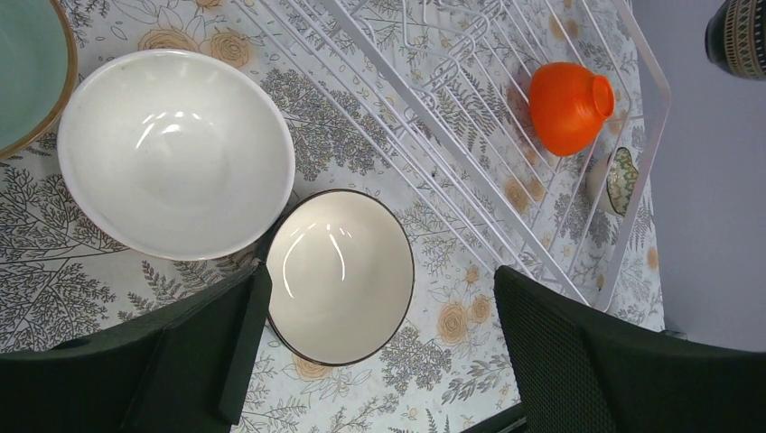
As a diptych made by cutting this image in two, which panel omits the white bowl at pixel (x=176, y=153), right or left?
right
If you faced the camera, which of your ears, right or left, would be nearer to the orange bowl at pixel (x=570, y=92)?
left
